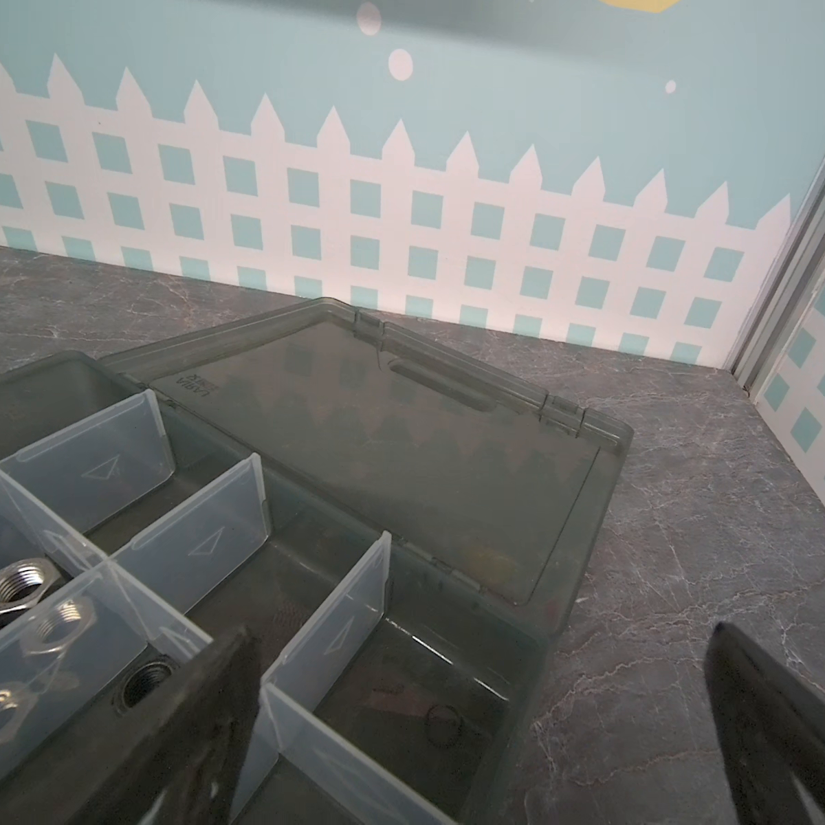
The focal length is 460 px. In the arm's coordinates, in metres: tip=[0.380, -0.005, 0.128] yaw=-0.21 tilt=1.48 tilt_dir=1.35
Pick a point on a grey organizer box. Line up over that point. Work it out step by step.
Grey organizer box: pixel (73, 445)
Going straight down, the gripper lands: below the picture
Gap right in the picture ≈ -0.178 m
Gap up in the picture ≈ 0.109 m
Picture right, in the arm's axes = (cos(yaw), sin(yaw)) = (cos(-0.21), sin(-0.21)) = (0.978, -0.208)
Picture up, in the arm's axes = (-sin(yaw), cos(yaw)) = (0.208, 0.978)
Move = gap right · picture right + gap up · picture up = -0.178 · (0.978, -0.208) + 0.109 · (0.208, 0.978) = (-0.151, 0.144) m
Goal = tip + move = (0.380, -0.005) + (-0.151, 0.144) = (0.229, 0.139) m
Distance to move = √((-0.151)² + 0.144²) = 0.209 m
Lined up before the move (within 0.02 m)? 0.209 ≥ 0.02, so no
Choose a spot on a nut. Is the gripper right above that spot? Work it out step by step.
Nut: pixel (27, 579)
Going straight down, the gripper lands: below the picture
Gap right in the picture ≈ -0.186 m
Gap up in the picture ≈ 0.076 m
Picture right, in the arm's axes = (cos(yaw), sin(yaw)) = (cos(-0.21), sin(-0.21)) = (0.978, -0.208)
Picture up, in the arm's axes = (-sin(yaw), cos(yaw)) = (0.208, 0.978)
Move = gap right · picture right + gap up · picture up = -0.186 · (0.978, -0.208) + 0.076 · (0.208, 0.978) = (-0.166, 0.113) m
Goal = tip + move = (0.380, -0.005) + (-0.166, 0.113) = (0.214, 0.108) m
Distance to move = √((-0.166)² + 0.113²) = 0.201 m
Lined up (within 0.02 m)? 0.201 ≥ 0.02, so no
